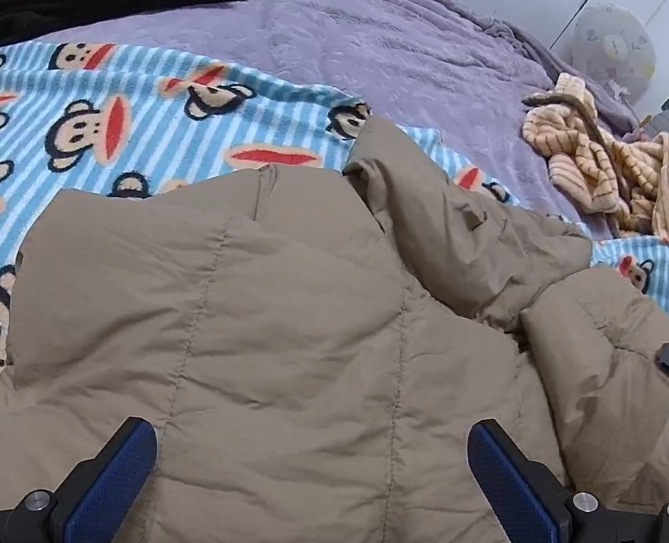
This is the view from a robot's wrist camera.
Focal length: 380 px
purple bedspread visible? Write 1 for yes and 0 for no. 1
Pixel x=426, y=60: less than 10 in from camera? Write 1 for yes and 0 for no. 0
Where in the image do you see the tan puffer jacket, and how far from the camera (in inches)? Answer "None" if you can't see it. x=307, y=360, 6.3 in
